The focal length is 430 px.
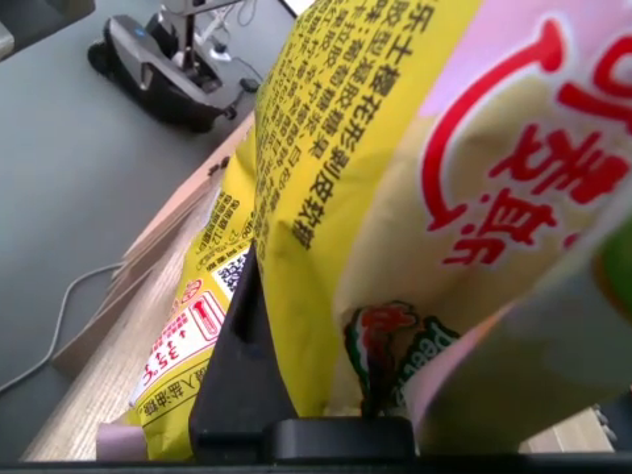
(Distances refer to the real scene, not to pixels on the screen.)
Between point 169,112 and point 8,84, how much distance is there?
660 millimetres

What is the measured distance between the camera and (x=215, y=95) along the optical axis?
6.685 ft

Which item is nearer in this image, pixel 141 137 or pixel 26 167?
pixel 26 167

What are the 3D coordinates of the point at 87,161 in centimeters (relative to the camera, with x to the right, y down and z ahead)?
(-80.6, -26.7, 146.5)

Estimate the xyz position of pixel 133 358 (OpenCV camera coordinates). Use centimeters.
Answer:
(-17.7, 11.9, 40.7)

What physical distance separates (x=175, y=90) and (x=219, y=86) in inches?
12.95

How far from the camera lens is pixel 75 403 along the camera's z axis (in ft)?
1.129

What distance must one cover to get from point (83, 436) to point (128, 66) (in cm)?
178.2

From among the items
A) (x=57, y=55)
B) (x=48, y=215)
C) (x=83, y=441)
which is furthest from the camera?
(x=57, y=55)

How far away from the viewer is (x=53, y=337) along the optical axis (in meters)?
1.049

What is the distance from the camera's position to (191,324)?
100mm

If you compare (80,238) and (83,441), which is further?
(80,238)

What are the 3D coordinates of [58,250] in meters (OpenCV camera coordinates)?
(-0.745, 0.040, 1.196)

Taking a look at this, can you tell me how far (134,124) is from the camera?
5.868 ft

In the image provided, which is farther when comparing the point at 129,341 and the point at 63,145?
the point at 63,145

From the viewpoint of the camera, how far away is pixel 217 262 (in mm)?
110

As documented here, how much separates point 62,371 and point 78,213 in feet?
1.693

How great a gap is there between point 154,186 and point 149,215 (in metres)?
0.169

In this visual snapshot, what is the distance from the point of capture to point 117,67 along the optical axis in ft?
5.801

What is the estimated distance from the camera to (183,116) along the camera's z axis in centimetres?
194.0

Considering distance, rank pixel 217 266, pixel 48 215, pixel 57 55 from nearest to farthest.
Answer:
pixel 217 266
pixel 48 215
pixel 57 55

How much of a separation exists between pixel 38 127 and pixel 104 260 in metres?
0.513

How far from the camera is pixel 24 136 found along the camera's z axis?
1.303 meters
